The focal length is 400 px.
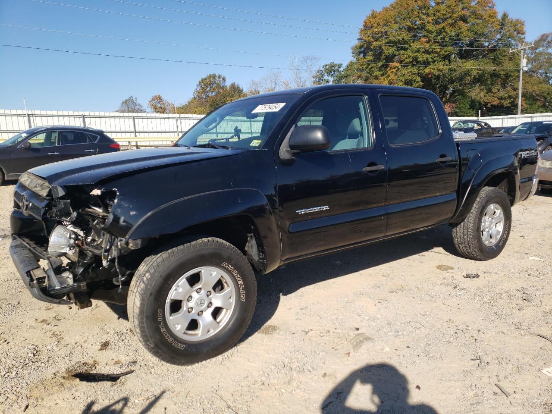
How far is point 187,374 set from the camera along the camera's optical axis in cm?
268

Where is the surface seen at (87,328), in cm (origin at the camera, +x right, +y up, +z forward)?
(-156, -100, 327)

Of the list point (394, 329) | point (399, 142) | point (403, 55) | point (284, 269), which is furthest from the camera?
point (403, 55)

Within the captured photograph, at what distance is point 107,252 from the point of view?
2506 millimetres

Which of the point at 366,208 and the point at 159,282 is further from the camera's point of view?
the point at 366,208

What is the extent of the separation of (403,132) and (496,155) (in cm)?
141

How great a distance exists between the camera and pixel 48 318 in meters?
3.43

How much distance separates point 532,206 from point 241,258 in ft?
25.6

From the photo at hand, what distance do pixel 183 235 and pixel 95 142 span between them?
9.53 metres

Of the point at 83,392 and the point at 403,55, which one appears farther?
the point at 403,55

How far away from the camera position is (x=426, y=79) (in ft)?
125

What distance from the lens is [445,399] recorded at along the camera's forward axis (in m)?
2.40

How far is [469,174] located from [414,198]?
917mm

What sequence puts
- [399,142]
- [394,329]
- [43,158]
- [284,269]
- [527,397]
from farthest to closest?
[43,158] > [284,269] > [399,142] > [394,329] > [527,397]

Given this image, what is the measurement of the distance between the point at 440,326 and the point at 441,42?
4061cm

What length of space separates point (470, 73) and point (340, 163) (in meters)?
40.4

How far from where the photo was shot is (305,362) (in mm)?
2797

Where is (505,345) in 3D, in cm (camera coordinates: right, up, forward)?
(172, -104, 297)

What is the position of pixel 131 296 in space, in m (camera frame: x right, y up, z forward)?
(-0.92, -0.57, 2.52)

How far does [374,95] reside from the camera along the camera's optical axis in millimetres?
3797

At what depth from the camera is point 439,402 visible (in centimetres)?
237

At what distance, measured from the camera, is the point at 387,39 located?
125 ft
